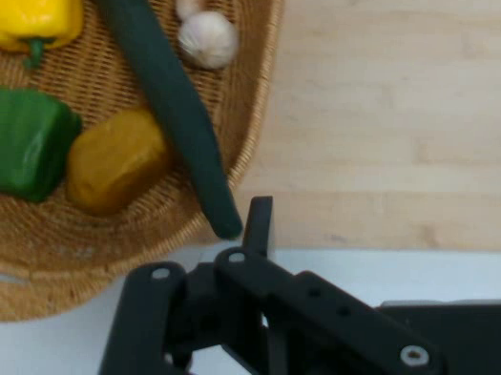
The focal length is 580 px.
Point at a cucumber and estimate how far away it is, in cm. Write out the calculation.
Location: (157, 74)
Opposite edges: (142, 91), (183, 70)
Span in the image = sqrt((183 - 142)^2 + (91 - 70)^2) = 46 px
Real span: about 3.6 cm
Distance = focal length * real span / span in the image = 580 * 3.6 / 46 = 45.4 cm
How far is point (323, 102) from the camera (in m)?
0.505
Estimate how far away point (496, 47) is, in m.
0.524
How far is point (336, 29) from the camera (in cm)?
53.0
